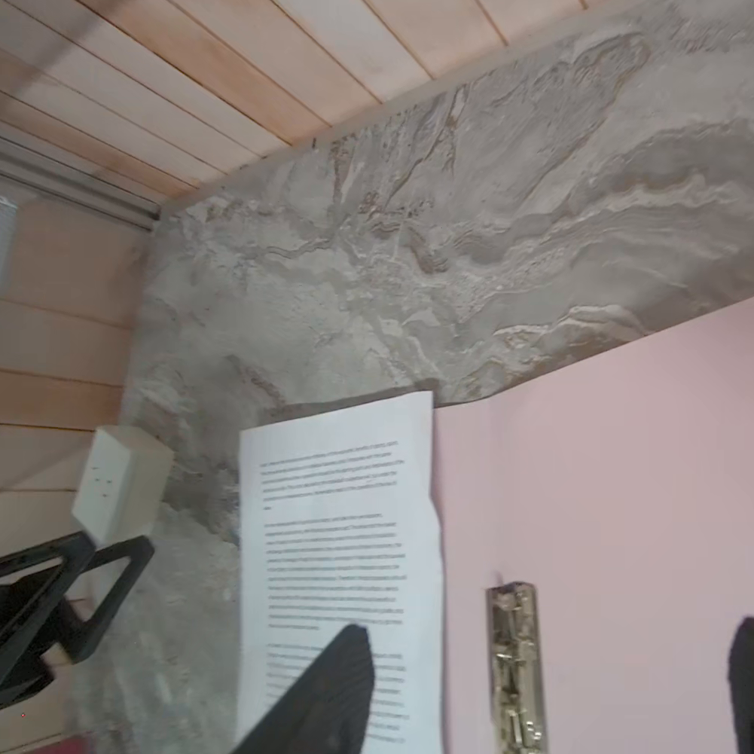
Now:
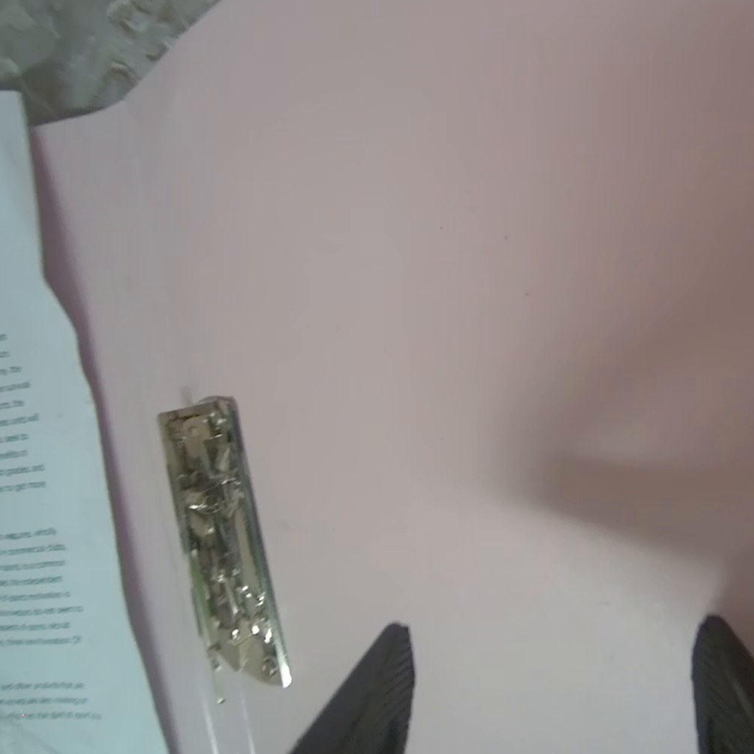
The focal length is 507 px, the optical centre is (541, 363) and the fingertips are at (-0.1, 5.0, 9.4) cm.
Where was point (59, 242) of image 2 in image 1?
[438, 474]
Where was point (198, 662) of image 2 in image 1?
out of view
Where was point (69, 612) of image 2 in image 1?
[400, 718]
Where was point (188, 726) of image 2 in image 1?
out of view
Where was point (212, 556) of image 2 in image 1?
[507, 695]
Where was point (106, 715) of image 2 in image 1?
out of view
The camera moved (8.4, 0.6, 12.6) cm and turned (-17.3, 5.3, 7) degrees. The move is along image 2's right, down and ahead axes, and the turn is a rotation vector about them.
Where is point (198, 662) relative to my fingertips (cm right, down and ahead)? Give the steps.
In image 1: out of view, so can't triangulate
Depth by eye ≈ 19.6 cm
Right of the camera ≈ -13.2 cm
Down from the camera ≈ 10.9 cm
Offset = (right, down, depth) − fingertips = (-13.2, 10.9, 19.6) − (-0.1, 5.0, 9.4) = (-13.1, 5.9, 10.2) cm
Between the fingers? no
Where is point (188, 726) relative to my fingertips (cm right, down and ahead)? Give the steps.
In image 1: out of view, so can't triangulate
Depth by eye ≈ 20.6 cm
Right of the camera ≈ -14.3 cm
Down from the camera ≈ 13.9 cm
Offset = (right, down, depth) − fingertips = (-14.3, 13.9, 20.6) − (-0.1, 5.0, 9.4) = (-14.2, 8.9, 11.2) cm
Between the fingers? no
